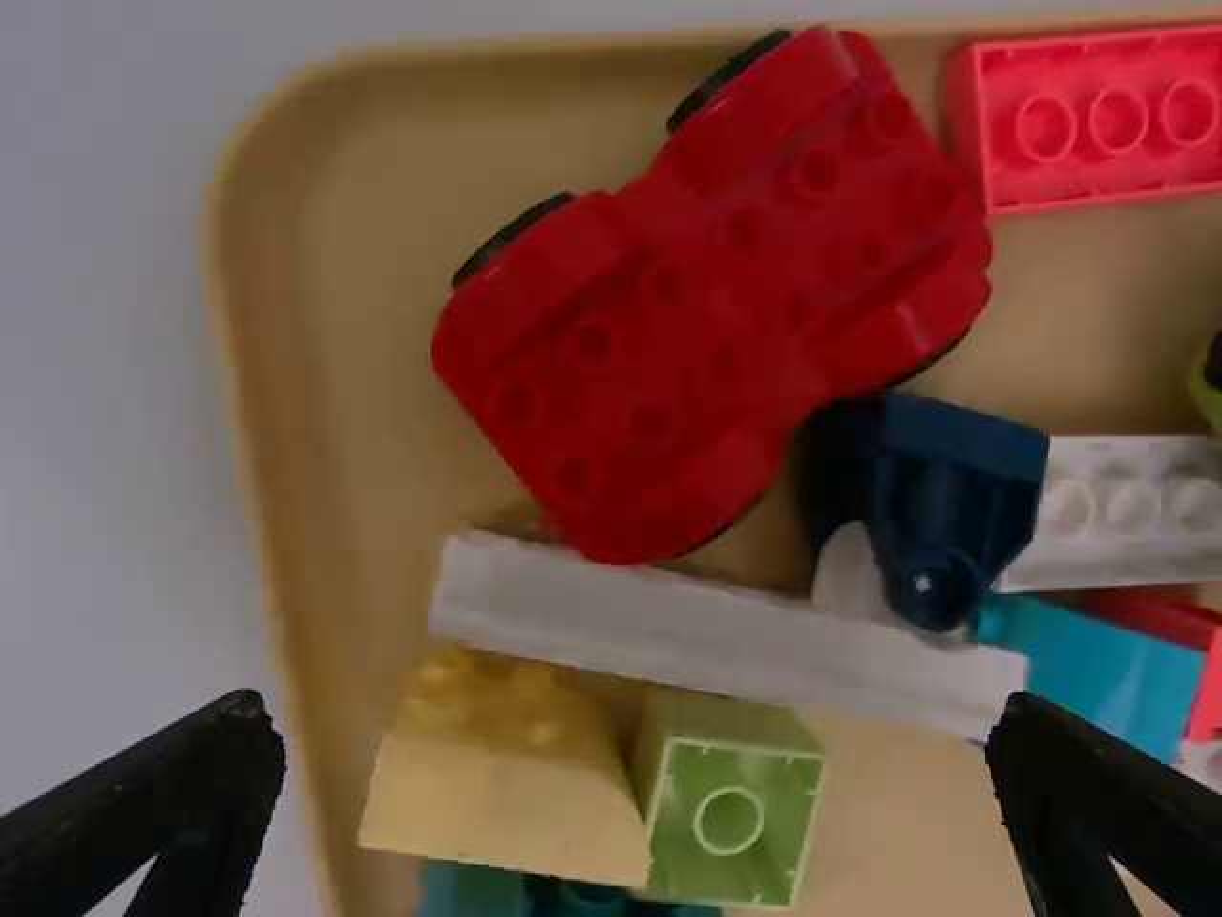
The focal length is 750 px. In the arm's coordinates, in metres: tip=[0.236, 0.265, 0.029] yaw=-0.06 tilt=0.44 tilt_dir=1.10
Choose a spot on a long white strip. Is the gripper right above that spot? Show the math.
Long white strip: pixel (715, 639)
Going straight down, the gripper lands at: (592, 653)
Gap right in the image ≈ 0.022 m
Gap up in the image ≈ 0.002 m
Image right, in the arm's axes = (cos(yaw), sin(yaw)) = (cos(-0.06), sin(-0.06)) = (0.998, -0.060)
Image up, in the arm's axes = (-sin(yaw), cos(yaw)) = (0.060, 0.998)
Move = gap right × image right + gap up × image up = 0.022 × (0.998, -0.060) + 0.002 × (0.060, 0.998) = (0.022, 0.001) m
Goal = tip + move = (0.236, 0.265) + (0.022, 0.001) = (0.258, 0.266) m
Length of the move = √(0.022² + 0.001²) = 0.022 m
Lined up (within 0.02 m)? 0.022 ≥ 0.02, so no
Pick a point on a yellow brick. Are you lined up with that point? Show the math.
Yellow brick: pixel (506, 774)
Going straight down, the gripper lands at: (592, 653)
Gap right in the image ≈ -0.015 m
Gap up in the image ≈ -0.016 m
Image right, in the arm's axes = (cos(yaw), sin(yaw)) = (cos(-0.06), sin(-0.06)) = (0.998, -0.060)
Image up, in the arm's axes = (-sin(yaw), cos(yaw)) = (0.060, 0.998)
Move = gap right × image right + gap up × image up = -0.015 × (0.998, -0.060) + (-0.016) × (0.060, 0.998) = (-0.016, -0.015) m
Goal = tip + move = (0.236, 0.265) + (-0.016, -0.015) = (0.220, 0.250) m
Length of the move = √((-0.016)² + (-0.015)²) = 0.022 m
Lined up (within 0.02 m)? 0.022 ≥ 0.02, so no
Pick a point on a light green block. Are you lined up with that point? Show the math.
Light green block: pixel (730, 799)
Going straight down, the gripper lands at: (592, 653)
Gap right in the image ≈ 0.026 m
Gap up in the image ≈ -0.030 m
Image right, in the arm's axes = (cos(yaw), sin(yaw)) = (cos(-0.06), sin(-0.06)) = (0.998, -0.060)
Image up, in the arm's axes = (-sin(yaw), cos(yaw)) = (0.060, 0.998)
Move = gap right × image right + gap up × image up = 0.026 × (0.998, -0.060) + (-0.030) × (0.060, 0.998) = (0.024, -0.032) m
Goal = tip + move = (0.236, 0.265) + (0.024, -0.032) = (0.260, 0.233) m
Length of the move = √(0.024² + (-0.032)²) = 0.040 m
Lined up (within 0.02 m)? 0.040 ≥ 0.02, so no
